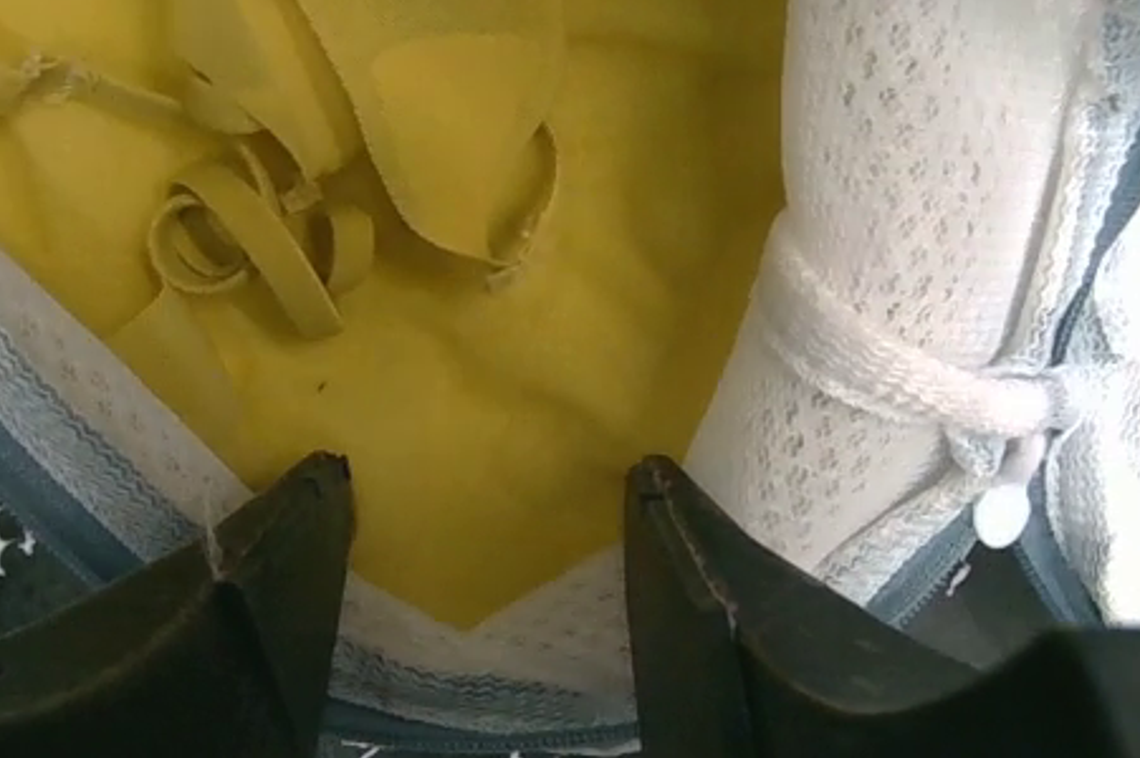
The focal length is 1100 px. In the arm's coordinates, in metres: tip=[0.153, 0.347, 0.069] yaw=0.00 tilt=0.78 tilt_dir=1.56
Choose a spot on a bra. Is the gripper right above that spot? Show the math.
Bra: pixel (476, 314)
Going straight down, the gripper lands at: (481, 472)
Gap right in the image: about 0.000 m
Gap up in the image: about 0.022 m
Image right, in the arm's axes = (cos(yaw), sin(yaw)) = (cos(0.00), sin(0.00)) = (1.000, 0.000)
Image up, in the arm's axes = (-sin(yaw), cos(yaw)) = (0.000, 1.000)
Move = gap right * image right + gap up * image up = 0.000 * (1.000, 0.000) + 0.022 * (0.000, 1.000) = (0.000, 0.022) m
Goal = tip + move = (0.153, 0.347) + (0.000, 0.022) = (0.153, 0.369) m
Distance to move = sqrt(0.000^2 + 0.022^2) = 0.022 m
Lined up (within 0.02 m)? 0.022 >= 0.02, so no
